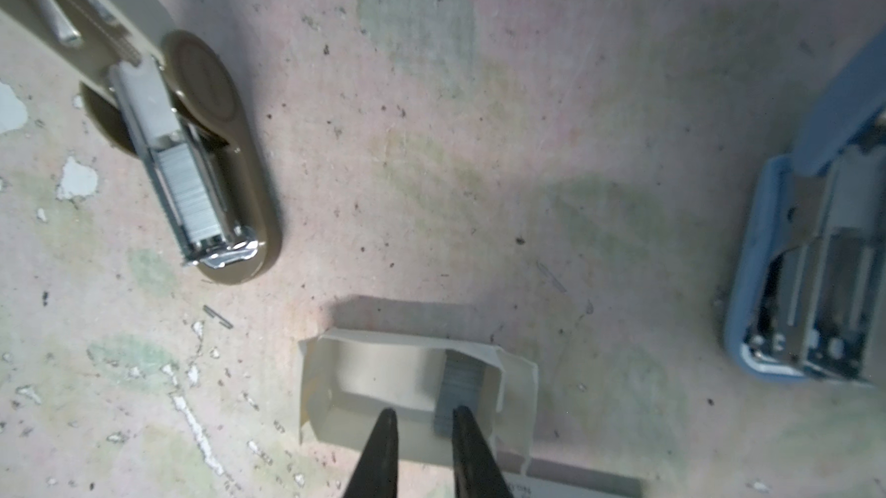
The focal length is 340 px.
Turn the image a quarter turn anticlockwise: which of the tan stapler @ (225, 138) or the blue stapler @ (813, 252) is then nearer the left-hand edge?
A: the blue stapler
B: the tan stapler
B
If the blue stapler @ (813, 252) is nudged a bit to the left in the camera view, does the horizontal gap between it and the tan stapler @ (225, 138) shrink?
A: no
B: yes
B
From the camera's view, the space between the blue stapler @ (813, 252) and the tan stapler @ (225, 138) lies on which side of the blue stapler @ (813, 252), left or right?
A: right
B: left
B
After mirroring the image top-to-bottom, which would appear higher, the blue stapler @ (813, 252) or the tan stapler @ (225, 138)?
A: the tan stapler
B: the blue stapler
B
